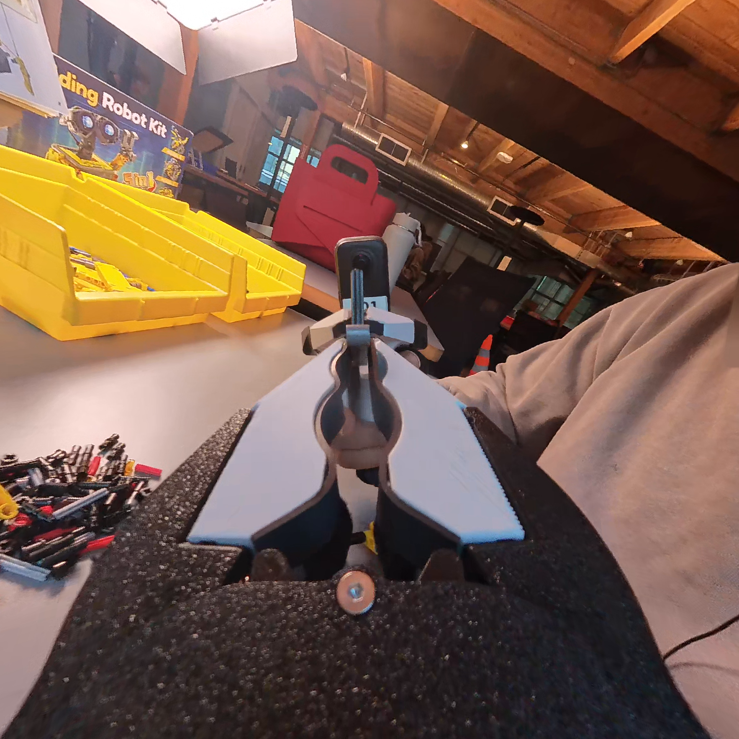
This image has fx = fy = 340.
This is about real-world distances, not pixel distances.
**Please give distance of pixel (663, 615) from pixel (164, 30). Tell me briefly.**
I get 903 mm.

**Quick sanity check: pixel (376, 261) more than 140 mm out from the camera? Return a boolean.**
True

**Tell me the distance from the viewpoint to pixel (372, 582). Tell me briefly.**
I'd say 52 mm.

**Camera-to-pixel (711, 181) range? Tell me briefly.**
Estimated at 3470 mm.

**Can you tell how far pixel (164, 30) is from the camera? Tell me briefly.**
Pixel (164, 30) sits about 547 mm away.

